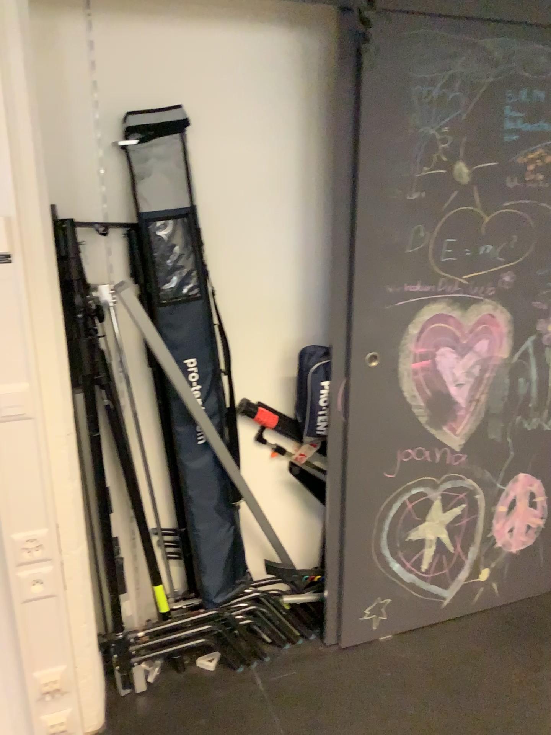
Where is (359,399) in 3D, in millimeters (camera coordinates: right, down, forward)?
(264, 124, 1906)

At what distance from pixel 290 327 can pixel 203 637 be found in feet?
3.62

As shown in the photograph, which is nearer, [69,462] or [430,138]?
[69,462]

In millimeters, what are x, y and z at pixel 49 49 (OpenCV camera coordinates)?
(-606, -833, 1634)

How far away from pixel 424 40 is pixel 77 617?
1848 millimetres

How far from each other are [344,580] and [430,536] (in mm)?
345

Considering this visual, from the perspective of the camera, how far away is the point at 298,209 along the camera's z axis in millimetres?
1988

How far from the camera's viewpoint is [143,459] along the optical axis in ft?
6.61

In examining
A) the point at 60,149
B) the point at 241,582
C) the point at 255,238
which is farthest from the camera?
the point at 241,582

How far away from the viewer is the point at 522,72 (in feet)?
5.88

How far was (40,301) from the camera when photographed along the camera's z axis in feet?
4.75

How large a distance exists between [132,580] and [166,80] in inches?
62.5

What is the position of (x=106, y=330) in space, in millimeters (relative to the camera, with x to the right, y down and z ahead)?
(-516, -90, 1869)

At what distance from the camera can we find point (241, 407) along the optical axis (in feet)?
6.89

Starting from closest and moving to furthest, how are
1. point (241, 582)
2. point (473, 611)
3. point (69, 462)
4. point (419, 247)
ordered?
point (69, 462), point (419, 247), point (241, 582), point (473, 611)

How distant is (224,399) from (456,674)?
120cm

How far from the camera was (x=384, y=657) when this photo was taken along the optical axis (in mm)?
2102

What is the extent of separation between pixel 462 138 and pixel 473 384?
786 mm

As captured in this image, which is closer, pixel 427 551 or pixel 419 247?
pixel 419 247

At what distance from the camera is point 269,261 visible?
200cm

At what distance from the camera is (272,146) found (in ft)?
6.25

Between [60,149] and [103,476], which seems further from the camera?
[103,476]

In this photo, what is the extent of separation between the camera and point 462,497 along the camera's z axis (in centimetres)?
216
